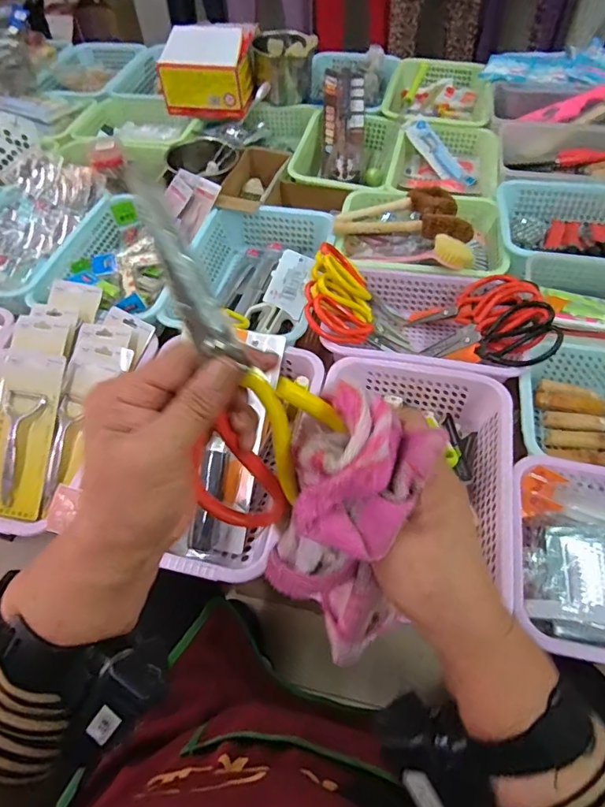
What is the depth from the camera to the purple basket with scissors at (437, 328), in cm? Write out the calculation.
Opposite edges: (304, 289), (563, 336)
True size across the line of sight ≈ 41.6 cm
Size in pixels = √((563 - 304)² + (336 - 289)²) = 263 px
Focal length ≈ 470 px
Distance = focal length × true size / size in pixels = 470 × 41.6 / 263 = 74.3 cm
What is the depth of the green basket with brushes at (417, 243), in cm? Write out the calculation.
Opposite edges: (333, 224), (500, 240)
True size across the line of sight ≈ 31.2 cm
Size in pixels = √((500 - 333)² + (240 - 224)²) = 168 px
Distance = focal length × true size / size in pixels = 470 × 31.2 / 168 = 87.3 cm
